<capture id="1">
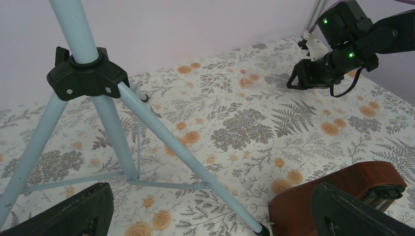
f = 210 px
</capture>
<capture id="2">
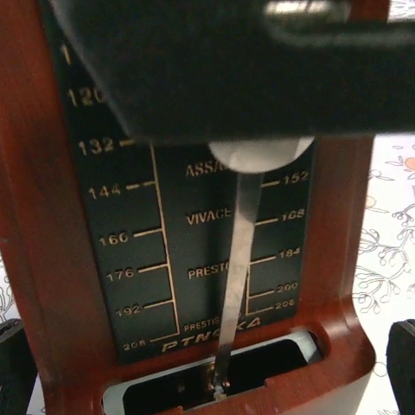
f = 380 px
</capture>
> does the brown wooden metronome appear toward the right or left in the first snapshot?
right
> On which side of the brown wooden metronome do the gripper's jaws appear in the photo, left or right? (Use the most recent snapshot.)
right
